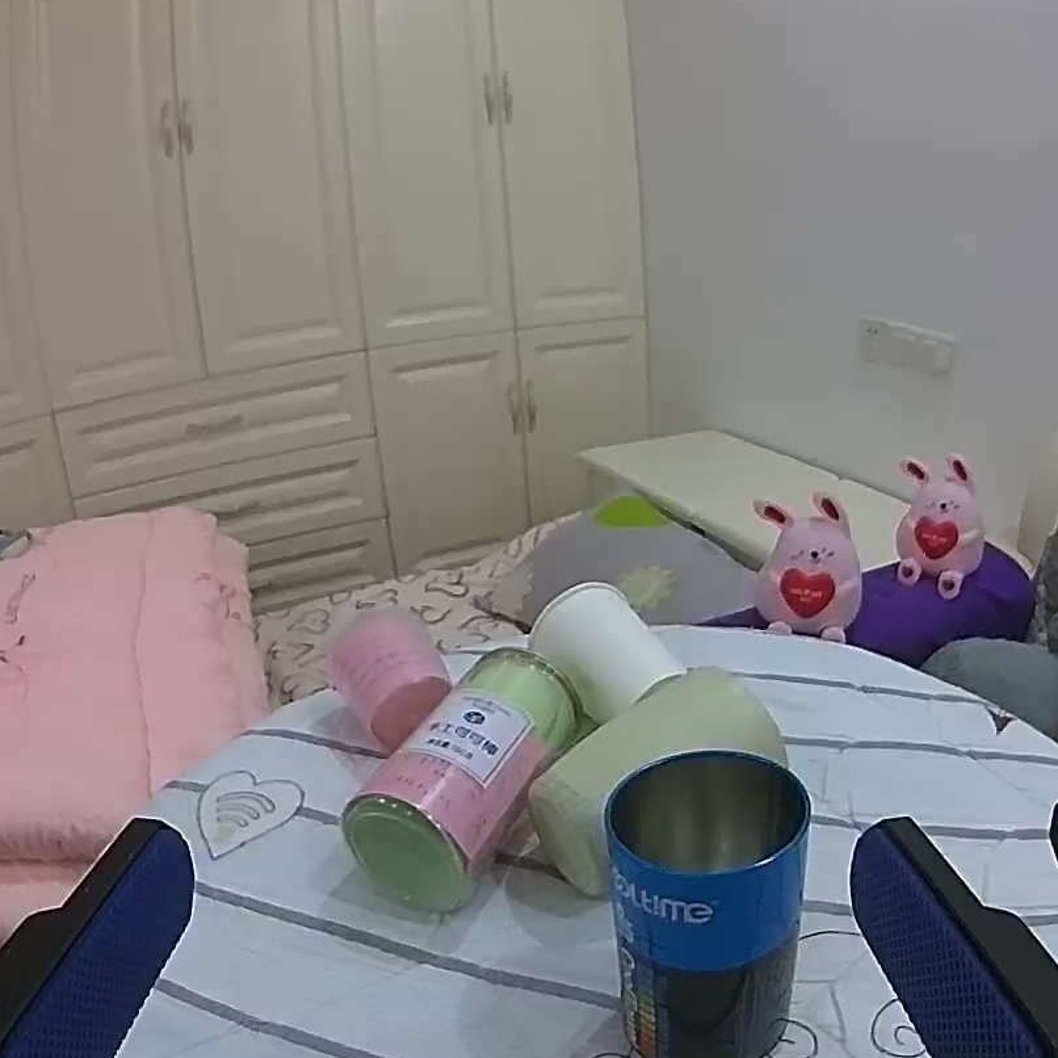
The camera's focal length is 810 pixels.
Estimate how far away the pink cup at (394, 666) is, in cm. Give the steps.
Real size ≈ 6.1 cm
Edges: (345, 703), (432, 639)
Size in pixels = √((432 − 345)² + (703 − 639)²) = 108 px
Depth = focal length × real size / size in pixels = 810 × 6.1 / 108 = 45.8 cm
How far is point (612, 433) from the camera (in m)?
2.250
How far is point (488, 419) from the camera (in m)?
2.093
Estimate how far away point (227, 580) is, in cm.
130.9
